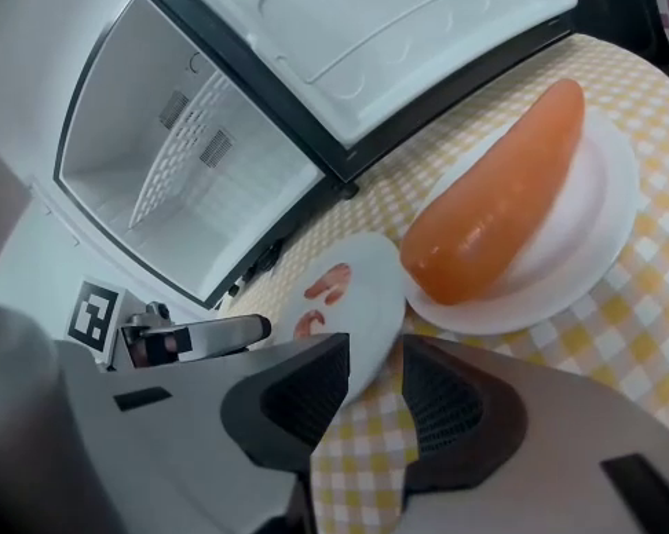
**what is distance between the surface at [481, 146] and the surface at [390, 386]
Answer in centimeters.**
18 centimeters

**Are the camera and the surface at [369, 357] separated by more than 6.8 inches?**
No

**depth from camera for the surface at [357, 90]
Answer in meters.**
0.17 meters

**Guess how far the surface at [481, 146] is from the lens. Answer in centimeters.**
12 centimeters

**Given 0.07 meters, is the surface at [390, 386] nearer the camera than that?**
No

